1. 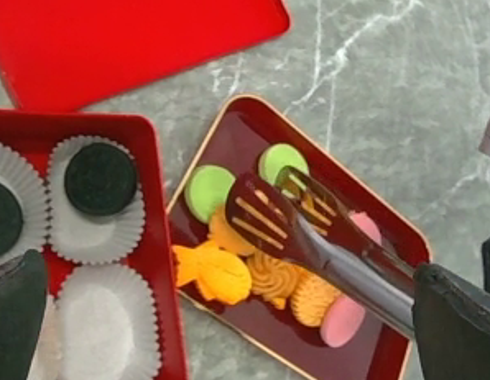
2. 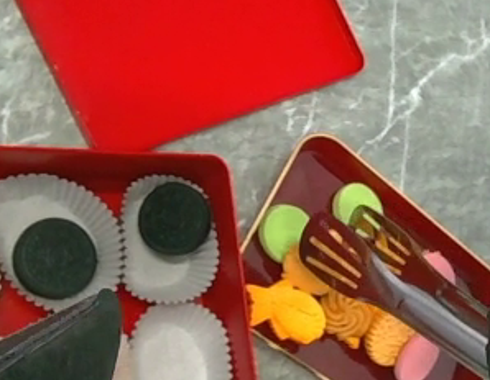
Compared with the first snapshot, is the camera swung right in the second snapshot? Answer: No
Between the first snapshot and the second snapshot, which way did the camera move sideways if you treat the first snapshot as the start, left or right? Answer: Left
